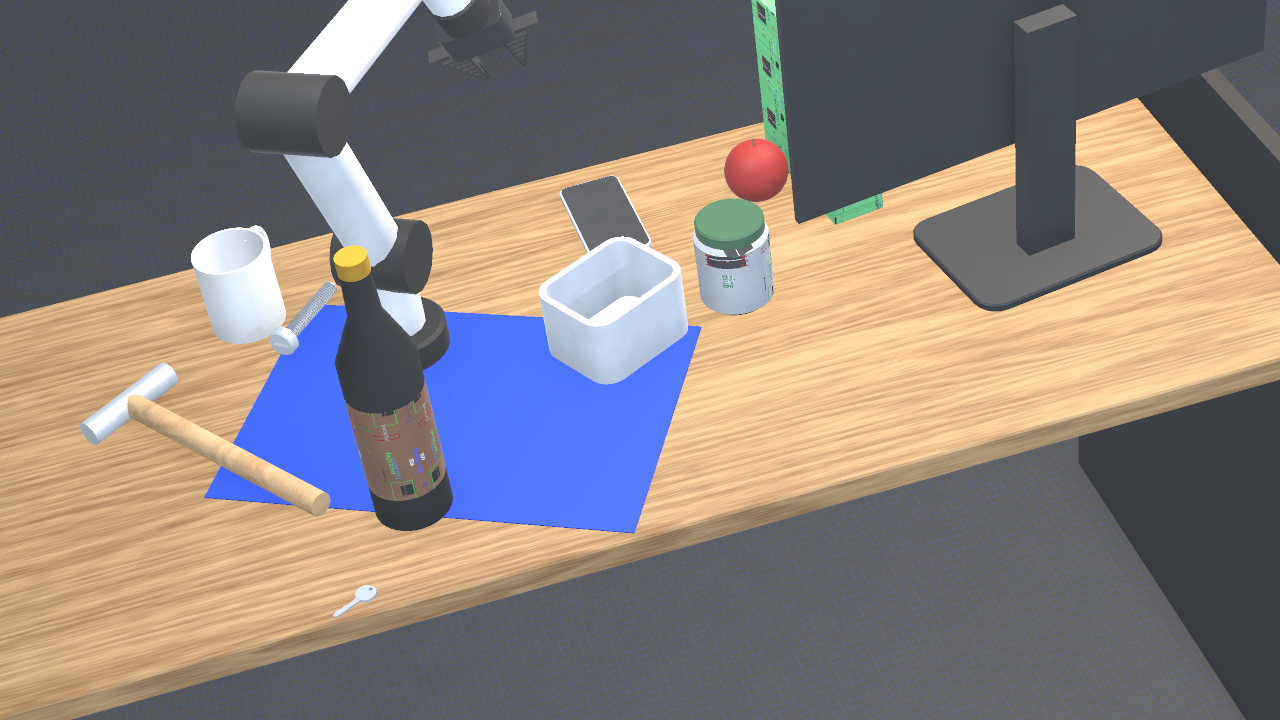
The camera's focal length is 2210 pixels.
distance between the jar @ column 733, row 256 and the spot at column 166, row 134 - 2.00 m.
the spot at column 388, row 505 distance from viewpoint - 2.07 m.
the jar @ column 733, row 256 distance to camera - 2.22 m.
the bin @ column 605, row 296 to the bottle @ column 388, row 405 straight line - 0.38 m.
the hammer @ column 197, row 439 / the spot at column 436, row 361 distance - 0.26 m.
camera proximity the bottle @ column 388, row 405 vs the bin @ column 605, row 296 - The bottle.
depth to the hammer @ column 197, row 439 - 2.19 m.
